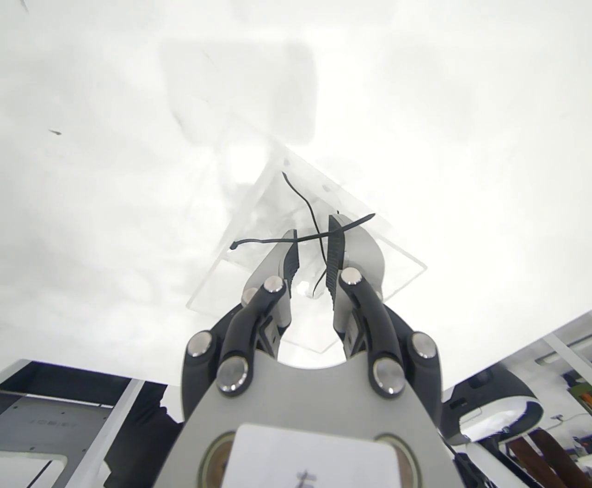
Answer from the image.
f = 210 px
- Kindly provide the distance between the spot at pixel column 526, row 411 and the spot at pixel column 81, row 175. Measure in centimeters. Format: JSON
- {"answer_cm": 251.0}
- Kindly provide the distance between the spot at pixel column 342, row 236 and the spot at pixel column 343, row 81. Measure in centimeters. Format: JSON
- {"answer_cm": 7.4}
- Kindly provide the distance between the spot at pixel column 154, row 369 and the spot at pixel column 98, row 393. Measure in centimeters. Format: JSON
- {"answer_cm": 50.3}
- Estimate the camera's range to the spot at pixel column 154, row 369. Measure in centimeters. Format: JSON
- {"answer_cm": 21.3}
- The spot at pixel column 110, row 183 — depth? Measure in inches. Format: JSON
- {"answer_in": 4.5}
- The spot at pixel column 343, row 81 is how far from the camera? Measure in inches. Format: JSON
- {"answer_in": 3.8}
